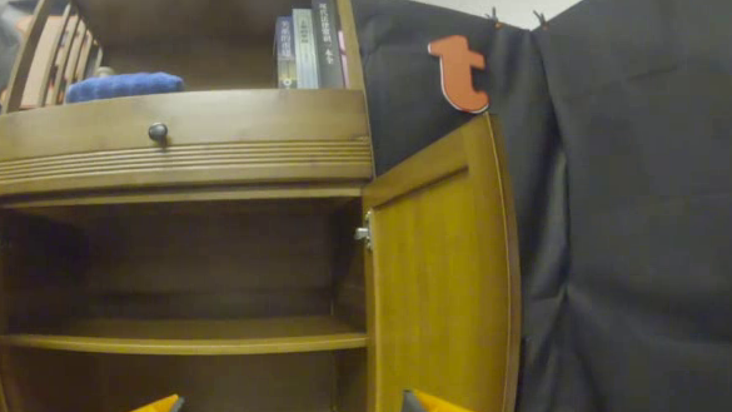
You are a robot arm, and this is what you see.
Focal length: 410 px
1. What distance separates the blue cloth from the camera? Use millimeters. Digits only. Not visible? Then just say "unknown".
492
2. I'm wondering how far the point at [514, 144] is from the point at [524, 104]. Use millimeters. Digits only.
175
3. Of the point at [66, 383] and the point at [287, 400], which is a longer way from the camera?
point at [287, 400]
